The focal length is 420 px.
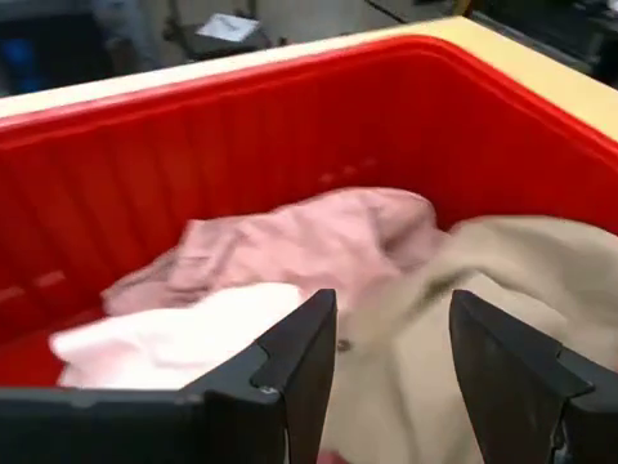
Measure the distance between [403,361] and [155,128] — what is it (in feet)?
0.84

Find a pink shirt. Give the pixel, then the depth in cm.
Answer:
(294, 245), 37.4 cm

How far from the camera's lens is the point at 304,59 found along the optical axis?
38.3 centimetres

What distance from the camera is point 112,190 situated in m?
0.34

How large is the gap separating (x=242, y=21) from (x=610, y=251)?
10.097 ft

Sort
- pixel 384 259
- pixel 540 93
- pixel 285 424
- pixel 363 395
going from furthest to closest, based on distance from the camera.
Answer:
pixel 540 93, pixel 384 259, pixel 363 395, pixel 285 424

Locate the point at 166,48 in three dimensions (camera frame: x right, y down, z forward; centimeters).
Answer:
(-91.1, -118.3, 276.5)

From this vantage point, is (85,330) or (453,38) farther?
(453,38)

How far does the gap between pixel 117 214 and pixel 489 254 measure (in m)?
0.32

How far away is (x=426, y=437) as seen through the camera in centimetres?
24.5

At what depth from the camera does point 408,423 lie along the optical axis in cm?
25.6

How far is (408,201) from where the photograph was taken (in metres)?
0.42

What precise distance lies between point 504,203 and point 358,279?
0.17 m

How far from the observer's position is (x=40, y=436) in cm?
3.9

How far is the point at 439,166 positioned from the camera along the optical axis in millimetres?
465

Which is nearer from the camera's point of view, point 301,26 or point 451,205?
point 451,205

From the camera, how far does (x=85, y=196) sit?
33.8cm

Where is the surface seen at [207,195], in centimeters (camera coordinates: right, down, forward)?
(-9.3, -3.4, 39.7)
